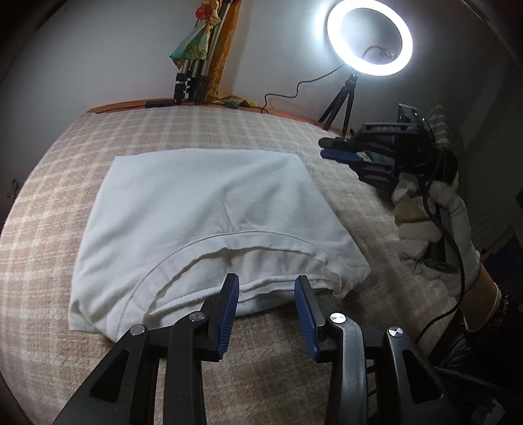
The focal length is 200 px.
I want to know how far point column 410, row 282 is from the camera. Around 0.240 meters
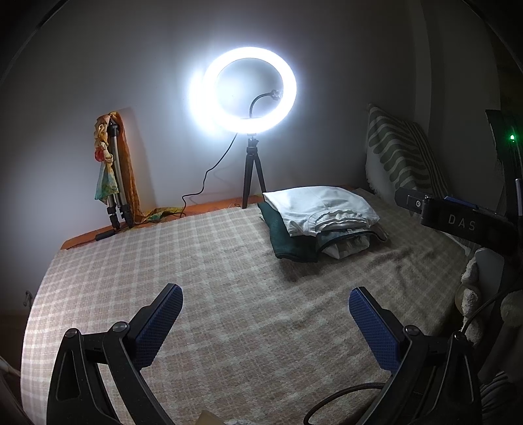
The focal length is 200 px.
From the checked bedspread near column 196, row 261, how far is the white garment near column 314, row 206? Around 0.296 meters
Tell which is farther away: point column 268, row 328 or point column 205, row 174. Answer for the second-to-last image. Point column 205, row 174
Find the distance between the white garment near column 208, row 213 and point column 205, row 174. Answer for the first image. Around 0.058 meters
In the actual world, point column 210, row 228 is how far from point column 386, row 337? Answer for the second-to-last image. Around 0.166 meters
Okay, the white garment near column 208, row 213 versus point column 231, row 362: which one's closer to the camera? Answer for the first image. Point column 231, row 362
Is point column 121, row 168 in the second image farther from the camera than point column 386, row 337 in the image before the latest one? Yes
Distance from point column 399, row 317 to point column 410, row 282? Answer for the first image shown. Around 0.077 meters
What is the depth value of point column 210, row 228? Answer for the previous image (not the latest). Around 0.187 meters
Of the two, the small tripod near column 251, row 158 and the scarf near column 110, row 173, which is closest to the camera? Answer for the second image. The scarf
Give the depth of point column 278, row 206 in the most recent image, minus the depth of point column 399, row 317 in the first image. 0.245 meters
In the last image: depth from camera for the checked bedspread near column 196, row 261 Around 0.396 meters
